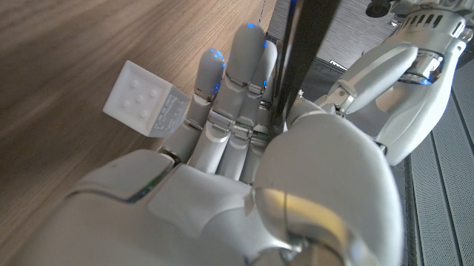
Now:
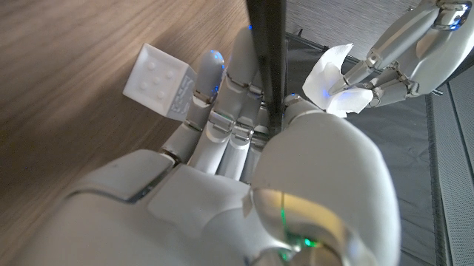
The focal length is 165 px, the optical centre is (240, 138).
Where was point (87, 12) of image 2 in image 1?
[64, 35]
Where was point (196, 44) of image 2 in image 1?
[183, 56]
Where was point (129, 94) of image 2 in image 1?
[110, 111]
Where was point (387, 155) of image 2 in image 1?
hidden
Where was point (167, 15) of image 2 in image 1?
[152, 31]
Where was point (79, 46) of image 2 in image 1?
[54, 68]
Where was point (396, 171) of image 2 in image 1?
hidden
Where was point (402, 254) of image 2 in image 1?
hidden
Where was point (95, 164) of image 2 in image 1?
[72, 183]
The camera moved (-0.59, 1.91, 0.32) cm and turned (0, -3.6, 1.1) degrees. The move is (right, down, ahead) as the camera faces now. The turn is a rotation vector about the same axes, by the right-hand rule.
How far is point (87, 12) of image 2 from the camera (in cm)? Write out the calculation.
Same point in image 1: (64, 35)
Lens distortion: small, but non-square pixels can throw off triangulation
Estimated depth ≈ 11.5 cm
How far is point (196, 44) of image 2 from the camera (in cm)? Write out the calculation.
Same point in image 1: (183, 56)
Lens distortion: small, but non-square pixels can throw off triangulation
Estimated depth ≈ 24.8 cm
